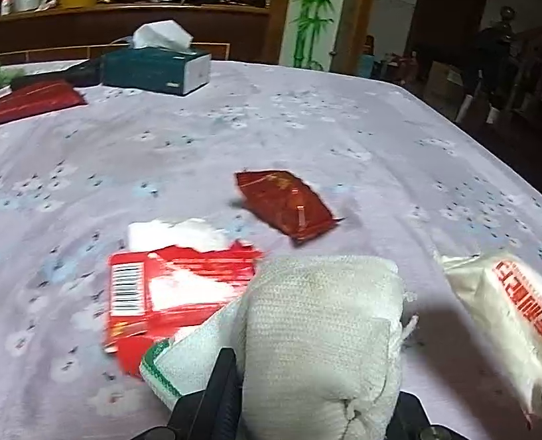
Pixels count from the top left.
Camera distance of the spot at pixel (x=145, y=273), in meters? 0.212 metres
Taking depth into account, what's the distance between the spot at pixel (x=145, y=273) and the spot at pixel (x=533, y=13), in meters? 5.577 metres
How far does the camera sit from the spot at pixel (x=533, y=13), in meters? 3.846 metres
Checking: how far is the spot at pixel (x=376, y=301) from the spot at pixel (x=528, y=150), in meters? 3.015 metres
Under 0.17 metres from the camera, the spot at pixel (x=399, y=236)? no
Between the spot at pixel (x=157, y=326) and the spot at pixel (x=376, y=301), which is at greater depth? the spot at pixel (x=157, y=326)
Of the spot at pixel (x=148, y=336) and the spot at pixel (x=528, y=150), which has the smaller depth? the spot at pixel (x=148, y=336)
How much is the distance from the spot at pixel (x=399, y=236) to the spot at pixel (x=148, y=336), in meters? 0.208 metres
